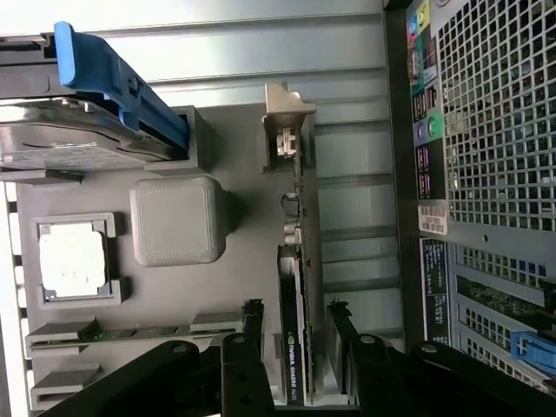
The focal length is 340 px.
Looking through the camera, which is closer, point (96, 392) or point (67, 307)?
point (96, 392)

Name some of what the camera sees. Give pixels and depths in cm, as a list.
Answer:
- drive (69, 143): 14.0 cm
- gpu (297, 227): 17.4 cm
- memory stick (131, 333): 24.0 cm
- processor (75, 261): 23.4 cm

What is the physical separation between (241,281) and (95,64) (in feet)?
0.601

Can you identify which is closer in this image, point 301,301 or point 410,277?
point 301,301

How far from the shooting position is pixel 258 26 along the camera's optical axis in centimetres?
24.9

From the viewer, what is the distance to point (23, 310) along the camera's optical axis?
0.844 feet

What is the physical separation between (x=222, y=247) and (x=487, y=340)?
0.177 m

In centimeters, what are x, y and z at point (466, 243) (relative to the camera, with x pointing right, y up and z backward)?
(10.3, -1.7, -18.5)

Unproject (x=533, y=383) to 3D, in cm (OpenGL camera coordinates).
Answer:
(11.3, -7.5, -14.9)

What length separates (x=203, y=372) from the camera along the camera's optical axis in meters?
0.096

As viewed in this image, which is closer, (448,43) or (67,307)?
(448,43)

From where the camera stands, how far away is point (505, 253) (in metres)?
0.154

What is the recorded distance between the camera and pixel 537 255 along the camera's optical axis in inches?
5.35

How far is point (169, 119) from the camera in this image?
0.572 ft

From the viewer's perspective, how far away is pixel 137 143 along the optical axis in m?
0.157

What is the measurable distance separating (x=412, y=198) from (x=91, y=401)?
219mm

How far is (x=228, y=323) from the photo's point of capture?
22.9 centimetres

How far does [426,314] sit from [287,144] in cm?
16.3
